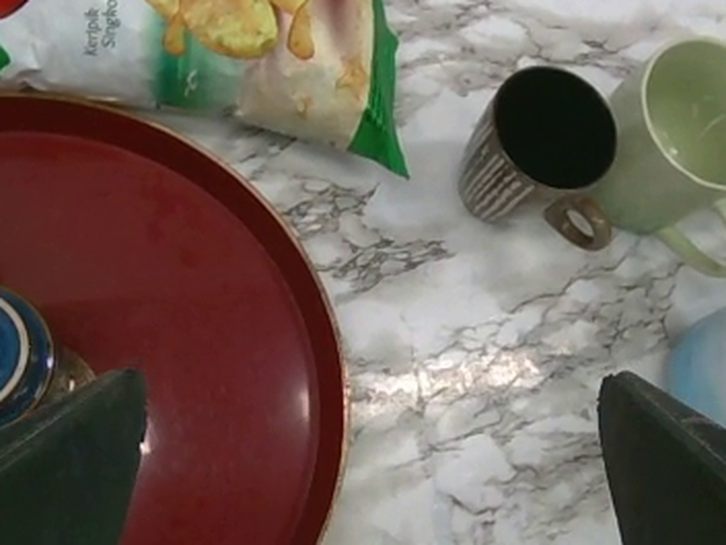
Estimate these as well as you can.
Next, the distance between the spot at (581,383) and the green mug near (698,126). Roughly is fine. Answer: 7 inches
Next, the distance between the spot at (486,214) and the dark striped mug near (541,136). Roughly is fine. Answer: 2 inches
Next, the distance between the spot at (142,97) and the spot at (694,293). Roughly is fine. Answer: 13 inches
Next, the distance between the spot at (356,5) and the spot at (578,492). Roughly is fine. Answer: 11 inches
distance from camera to the dark striped mug near (541,136)? Roughly is fine. Answer: 17 inches
Depth estimate for the spot at (694,293), please. Roughly is fine. Answer: 19 inches
Would you say the spot at (73,81) lies more than 24 inches from where the camera is? Answer: no
